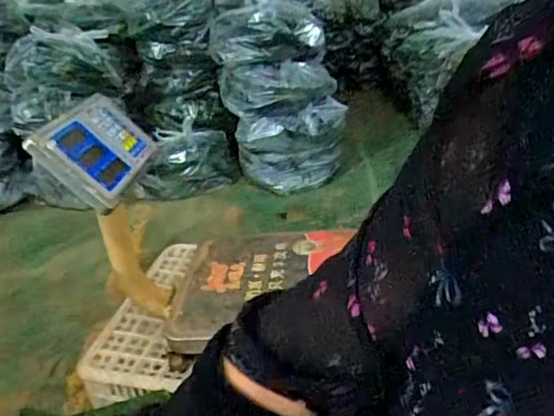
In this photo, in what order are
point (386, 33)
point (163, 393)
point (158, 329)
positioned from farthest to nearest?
point (386, 33), point (158, 329), point (163, 393)

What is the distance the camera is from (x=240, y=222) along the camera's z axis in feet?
5.657

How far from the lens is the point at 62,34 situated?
1.677 m

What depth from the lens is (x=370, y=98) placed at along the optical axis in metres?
1.948

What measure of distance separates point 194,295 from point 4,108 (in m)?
1.202

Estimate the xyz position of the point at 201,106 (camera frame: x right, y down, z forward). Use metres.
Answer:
(-0.290, -0.394, 1.988)

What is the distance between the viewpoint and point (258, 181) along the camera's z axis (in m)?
1.749

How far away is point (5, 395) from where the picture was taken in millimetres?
1111

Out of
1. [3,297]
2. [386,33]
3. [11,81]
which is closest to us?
[3,297]

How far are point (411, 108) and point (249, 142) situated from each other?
2.260 feet

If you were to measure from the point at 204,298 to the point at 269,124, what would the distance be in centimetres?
97.1

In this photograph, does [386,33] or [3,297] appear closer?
[3,297]

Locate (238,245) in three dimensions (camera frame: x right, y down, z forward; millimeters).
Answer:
(-79, 77, 1049)

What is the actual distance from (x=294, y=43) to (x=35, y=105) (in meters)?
0.881

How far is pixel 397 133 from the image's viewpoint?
78.86 inches

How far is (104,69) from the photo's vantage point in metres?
1.784

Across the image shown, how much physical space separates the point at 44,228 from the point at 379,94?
4.564ft

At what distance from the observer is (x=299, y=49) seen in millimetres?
1746

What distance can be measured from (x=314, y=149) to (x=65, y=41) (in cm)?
88.6

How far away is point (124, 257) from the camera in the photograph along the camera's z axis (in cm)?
93.1

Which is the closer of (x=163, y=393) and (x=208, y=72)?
(x=163, y=393)

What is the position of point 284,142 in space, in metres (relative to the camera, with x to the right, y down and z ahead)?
(0.026, -0.219, 1.727)

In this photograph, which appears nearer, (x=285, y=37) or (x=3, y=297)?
(x=3, y=297)
